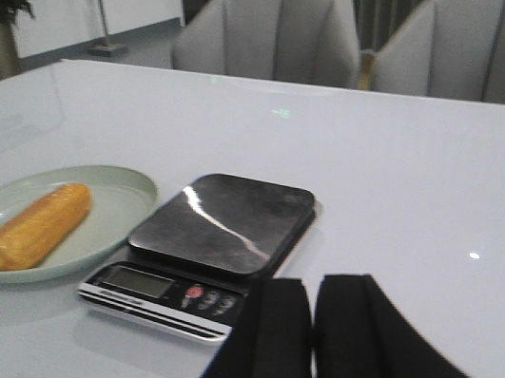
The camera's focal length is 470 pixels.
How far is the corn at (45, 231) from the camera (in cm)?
45.0
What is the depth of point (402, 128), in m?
0.721
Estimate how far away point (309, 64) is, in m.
1.185
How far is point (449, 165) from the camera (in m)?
0.610
